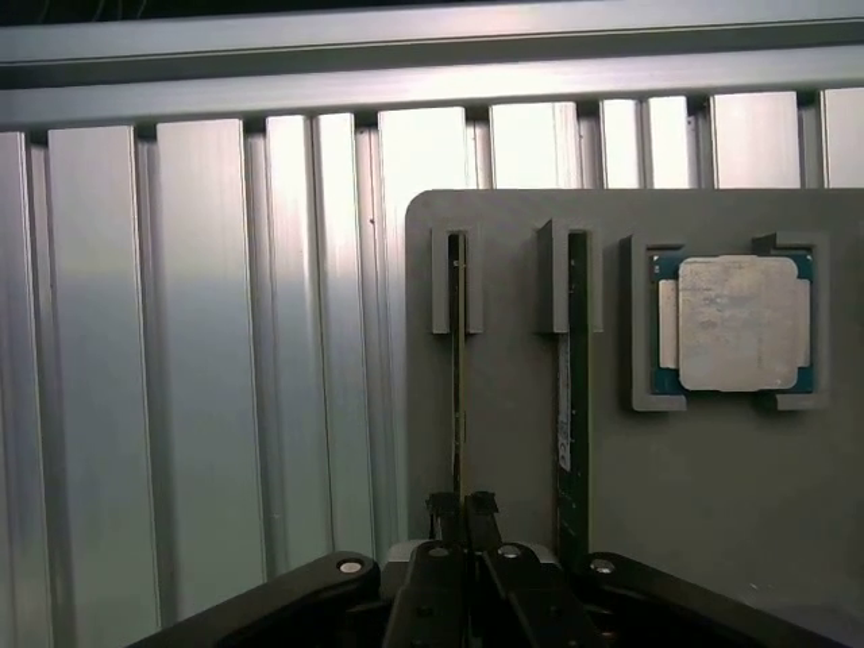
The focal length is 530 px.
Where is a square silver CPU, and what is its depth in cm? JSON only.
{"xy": [736, 324], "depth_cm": 16.6}
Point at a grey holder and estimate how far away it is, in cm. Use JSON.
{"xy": [515, 432], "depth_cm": 18.0}
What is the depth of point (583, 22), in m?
0.189
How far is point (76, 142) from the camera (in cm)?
19.2
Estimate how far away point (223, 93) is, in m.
0.191
